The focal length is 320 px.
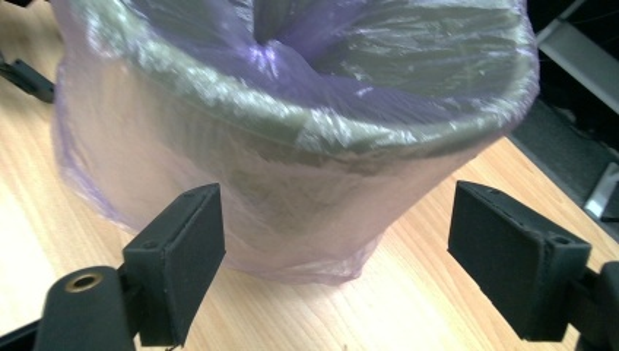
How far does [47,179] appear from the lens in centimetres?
24.9

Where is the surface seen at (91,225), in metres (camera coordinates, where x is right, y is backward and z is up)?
(-0.167, -0.241, -0.039)

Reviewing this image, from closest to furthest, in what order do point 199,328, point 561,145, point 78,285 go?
point 78,285, point 199,328, point 561,145

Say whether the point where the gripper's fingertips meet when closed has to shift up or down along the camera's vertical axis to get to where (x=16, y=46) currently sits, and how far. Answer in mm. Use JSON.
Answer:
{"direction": "up", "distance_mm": 129}

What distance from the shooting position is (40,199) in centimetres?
24.1

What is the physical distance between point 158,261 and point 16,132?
295mm

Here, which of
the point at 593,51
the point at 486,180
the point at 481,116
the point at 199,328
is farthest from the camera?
the point at 593,51

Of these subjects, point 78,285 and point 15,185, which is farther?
point 15,185

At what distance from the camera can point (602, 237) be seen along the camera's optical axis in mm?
411

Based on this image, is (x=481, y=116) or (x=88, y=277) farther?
(x=481, y=116)

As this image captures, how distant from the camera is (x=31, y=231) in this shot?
229mm

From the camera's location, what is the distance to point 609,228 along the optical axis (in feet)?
4.664

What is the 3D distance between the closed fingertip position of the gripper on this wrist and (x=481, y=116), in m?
0.067

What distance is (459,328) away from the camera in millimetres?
287

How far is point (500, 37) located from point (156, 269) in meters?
0.183

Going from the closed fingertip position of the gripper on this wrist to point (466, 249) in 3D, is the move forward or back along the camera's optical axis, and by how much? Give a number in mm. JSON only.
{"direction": "back", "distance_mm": 20}

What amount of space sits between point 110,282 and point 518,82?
0.536 ft

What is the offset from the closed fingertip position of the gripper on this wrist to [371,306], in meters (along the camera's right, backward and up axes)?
(0.045, -0.161, -0.106)

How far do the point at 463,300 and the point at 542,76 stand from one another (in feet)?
6.672

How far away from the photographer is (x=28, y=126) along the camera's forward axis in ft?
0.874

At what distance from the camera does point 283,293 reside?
0.258 m

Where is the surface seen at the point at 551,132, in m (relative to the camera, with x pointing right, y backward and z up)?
(1.302, -1.692, 0.231)

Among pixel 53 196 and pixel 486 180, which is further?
pixel 486 180

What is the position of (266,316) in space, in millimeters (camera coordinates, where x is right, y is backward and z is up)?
(-33, -245, -109)

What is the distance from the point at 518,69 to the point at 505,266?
0.356ft

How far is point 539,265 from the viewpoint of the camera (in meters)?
0.066
